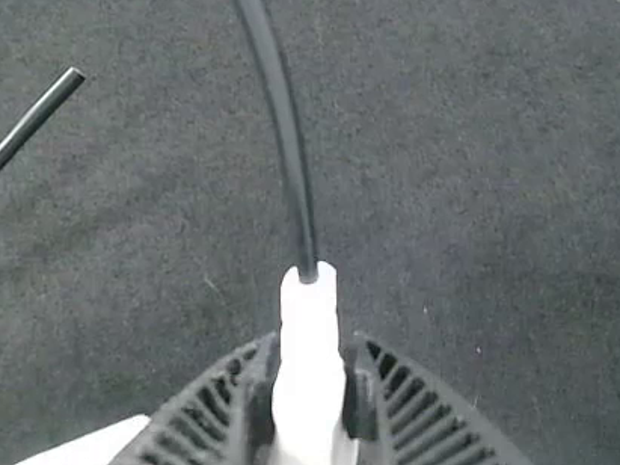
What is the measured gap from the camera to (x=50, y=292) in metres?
0.21

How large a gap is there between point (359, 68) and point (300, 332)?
12.5 centimetres

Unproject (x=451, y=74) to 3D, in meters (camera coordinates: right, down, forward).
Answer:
(0.045, -0.050, 0.219)

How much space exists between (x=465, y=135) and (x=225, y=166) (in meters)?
0.07

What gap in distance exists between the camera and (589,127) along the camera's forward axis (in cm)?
20.8

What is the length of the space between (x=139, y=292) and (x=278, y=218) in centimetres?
4.6

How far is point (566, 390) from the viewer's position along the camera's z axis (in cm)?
18.5

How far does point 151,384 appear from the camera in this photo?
0.20 meters

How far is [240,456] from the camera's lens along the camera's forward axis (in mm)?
98

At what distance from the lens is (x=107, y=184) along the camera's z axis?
21.8 centimetres

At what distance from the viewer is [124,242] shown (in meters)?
0.21

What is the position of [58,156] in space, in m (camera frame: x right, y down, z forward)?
(-0.078, -0.023, 0.223)

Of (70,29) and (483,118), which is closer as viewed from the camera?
(483,118)

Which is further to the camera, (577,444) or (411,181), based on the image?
(411,181)

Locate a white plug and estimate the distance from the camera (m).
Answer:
(306,420), 0.117 m

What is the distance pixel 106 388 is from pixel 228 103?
0.310 ft

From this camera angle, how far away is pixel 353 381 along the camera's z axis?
120 millimetres
